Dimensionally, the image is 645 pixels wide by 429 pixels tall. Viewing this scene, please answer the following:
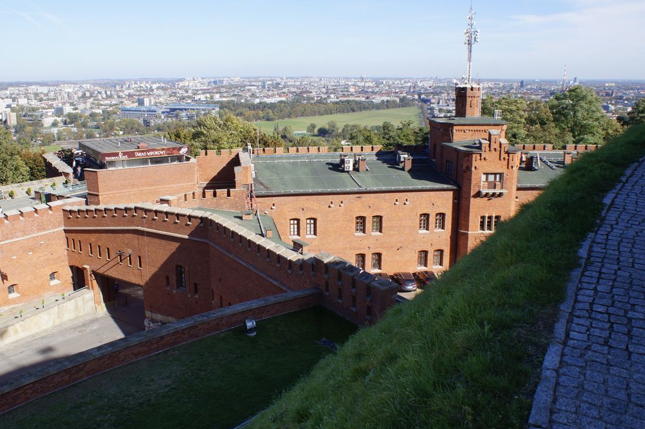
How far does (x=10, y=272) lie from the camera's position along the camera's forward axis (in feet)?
101

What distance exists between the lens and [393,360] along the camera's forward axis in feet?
31.5

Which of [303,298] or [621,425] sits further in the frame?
[303,298]

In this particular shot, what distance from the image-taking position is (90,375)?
15019 mm

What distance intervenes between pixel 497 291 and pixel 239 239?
15509mm

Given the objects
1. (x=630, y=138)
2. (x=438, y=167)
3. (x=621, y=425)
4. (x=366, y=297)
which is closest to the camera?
(x=621, y=425)

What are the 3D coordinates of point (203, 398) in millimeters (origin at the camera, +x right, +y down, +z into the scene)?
(-3067, 4736, 13869)

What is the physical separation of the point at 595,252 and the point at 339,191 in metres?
24.4

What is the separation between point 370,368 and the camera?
996 centimetres

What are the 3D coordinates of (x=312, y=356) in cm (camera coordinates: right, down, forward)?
(-29, 416, 1587)

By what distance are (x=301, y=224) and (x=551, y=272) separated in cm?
2560

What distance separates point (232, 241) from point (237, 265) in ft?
3.72

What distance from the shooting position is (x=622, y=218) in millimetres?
13096

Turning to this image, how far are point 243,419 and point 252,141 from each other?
6086cm

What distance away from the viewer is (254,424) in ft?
37.3

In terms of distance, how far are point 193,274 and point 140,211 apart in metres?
4.72

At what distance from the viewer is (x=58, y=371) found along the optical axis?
14.4 meters

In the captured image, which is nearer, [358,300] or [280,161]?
[358,300]

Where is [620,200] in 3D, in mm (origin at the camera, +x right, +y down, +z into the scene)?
(7716, -366, 14236)

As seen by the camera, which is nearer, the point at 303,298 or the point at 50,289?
the point at 303,298

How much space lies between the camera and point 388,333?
1161 centimetres

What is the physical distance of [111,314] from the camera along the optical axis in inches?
1318

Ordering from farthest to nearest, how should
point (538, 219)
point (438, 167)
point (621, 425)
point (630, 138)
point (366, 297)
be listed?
point (438, 167)
point (630, 138)
point (366, 297)
point (538, 219)
point (621, 425)
